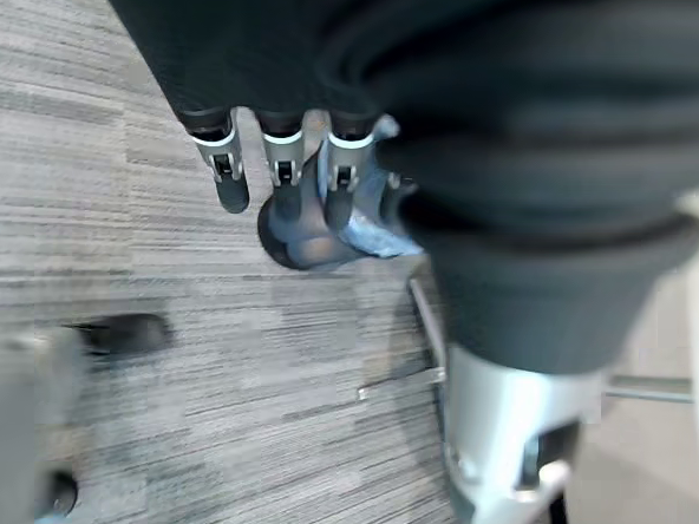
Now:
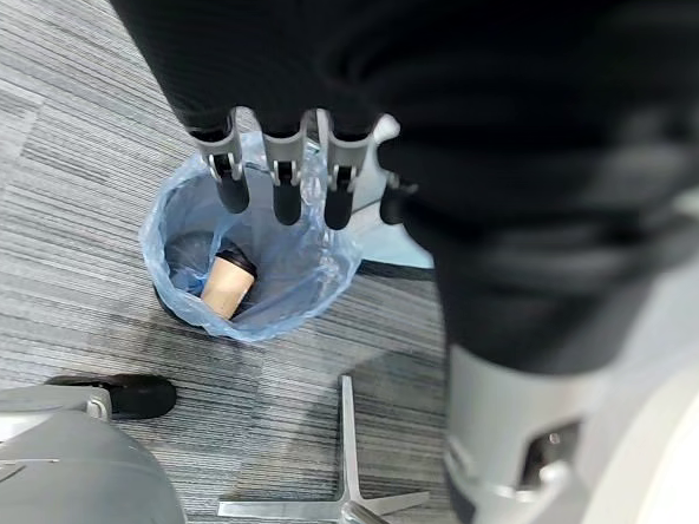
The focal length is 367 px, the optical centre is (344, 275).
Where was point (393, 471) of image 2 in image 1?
hidden
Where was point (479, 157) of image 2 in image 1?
on the gripper
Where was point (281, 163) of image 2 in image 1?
on the gripper
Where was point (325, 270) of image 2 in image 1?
hidden
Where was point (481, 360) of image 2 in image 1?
on the gripper
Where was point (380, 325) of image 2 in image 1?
hidden
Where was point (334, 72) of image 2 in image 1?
on the gripper
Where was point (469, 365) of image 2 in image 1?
on the gripper
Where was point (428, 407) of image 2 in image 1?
hidden
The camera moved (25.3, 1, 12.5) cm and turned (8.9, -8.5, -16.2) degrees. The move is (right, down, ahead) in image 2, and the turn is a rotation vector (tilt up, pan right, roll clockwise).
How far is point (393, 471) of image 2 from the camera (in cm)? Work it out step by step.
Same point in image 1: hidden, so can't triangulate
Estimated depth ≈ 74.6 cm
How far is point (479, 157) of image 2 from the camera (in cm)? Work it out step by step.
Same point in image 1: it moves with the camera, so can't triangulate
Estimated depth ≈ 5.3 cm
